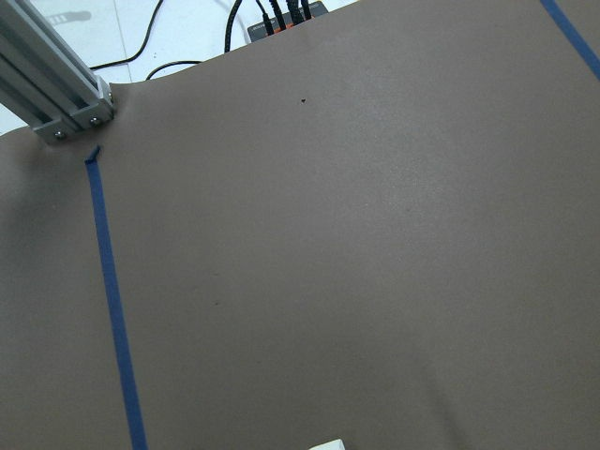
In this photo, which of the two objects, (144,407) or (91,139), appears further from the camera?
(91,139)

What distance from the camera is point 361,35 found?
372 millimetres

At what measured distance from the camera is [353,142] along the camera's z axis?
1.106 feet

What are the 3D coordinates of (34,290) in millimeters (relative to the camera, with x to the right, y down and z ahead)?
(-207, 52, 335)

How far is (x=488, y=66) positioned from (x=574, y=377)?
0.763 feet

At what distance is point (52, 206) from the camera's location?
1.179 ft

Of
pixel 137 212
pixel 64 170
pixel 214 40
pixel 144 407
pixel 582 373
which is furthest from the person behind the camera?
pixel 214 40

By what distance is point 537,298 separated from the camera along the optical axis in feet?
0.907

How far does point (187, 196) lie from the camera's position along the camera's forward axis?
343 millimetres

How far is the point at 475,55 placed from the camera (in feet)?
1.138

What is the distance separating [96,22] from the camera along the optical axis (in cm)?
58.2

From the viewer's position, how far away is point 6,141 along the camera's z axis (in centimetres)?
39.1

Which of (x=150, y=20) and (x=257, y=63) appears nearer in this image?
(x=257, y=63)

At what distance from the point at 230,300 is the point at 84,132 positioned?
0.206m

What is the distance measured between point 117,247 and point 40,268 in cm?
6.5

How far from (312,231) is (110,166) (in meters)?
0.184

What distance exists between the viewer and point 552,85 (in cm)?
32.7

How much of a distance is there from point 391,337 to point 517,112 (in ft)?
0.635

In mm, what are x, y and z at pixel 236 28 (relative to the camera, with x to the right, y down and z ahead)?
(-78, -237, 526)

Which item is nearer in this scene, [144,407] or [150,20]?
[144,407]

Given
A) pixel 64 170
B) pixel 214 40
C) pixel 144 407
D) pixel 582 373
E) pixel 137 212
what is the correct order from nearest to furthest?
pixel 582 373 → pixel 144 407 → pixel 137 212 → pixel 64 170 → pixel 214 40

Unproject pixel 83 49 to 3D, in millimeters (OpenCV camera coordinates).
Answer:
(-286, -230, 569)

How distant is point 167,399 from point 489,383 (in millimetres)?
207
